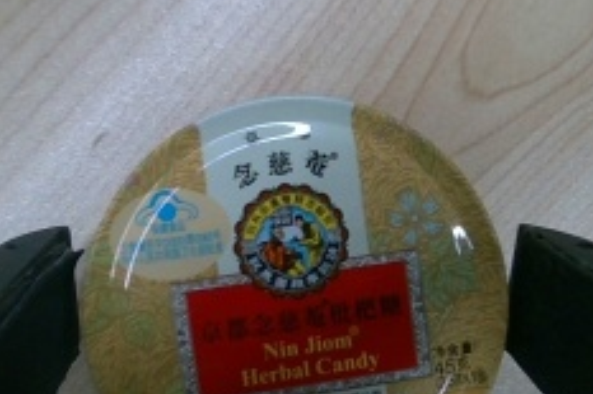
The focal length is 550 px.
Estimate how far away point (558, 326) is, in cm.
8.0
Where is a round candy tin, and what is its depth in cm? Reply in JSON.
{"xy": [296, 291], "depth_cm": 8.9}
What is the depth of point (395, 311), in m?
0.09
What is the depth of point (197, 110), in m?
0.11
